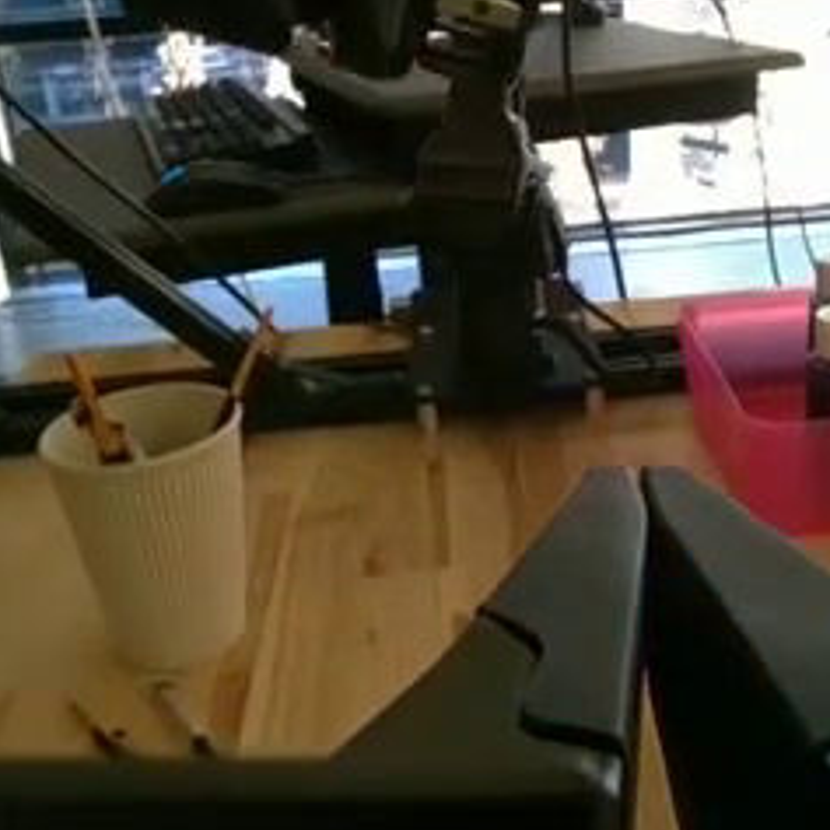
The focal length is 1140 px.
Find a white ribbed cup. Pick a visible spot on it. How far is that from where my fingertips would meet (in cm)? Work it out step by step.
Where the fingertips would meet: pixel (658, 507), depth ≈ 10.9 cm
White ribbed cup: pixel (155, 509), depth ≈ 46.1 cm
Ahead = object depth - fingertip depth = 46.1 - 10.9 = 35.2 cm
Right of the fingertips ≈ -17.0 cm
Down from the fingertips ≈ 6.1 cm
Total distance = sqrt(ahead^2 + right^2 + down^2) = sqrt(35.2^2 + (-17.0)^2 + 6.1^2) = 39.6 cm
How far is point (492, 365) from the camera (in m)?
0.725
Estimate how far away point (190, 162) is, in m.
1.064
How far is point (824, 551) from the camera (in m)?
0.557
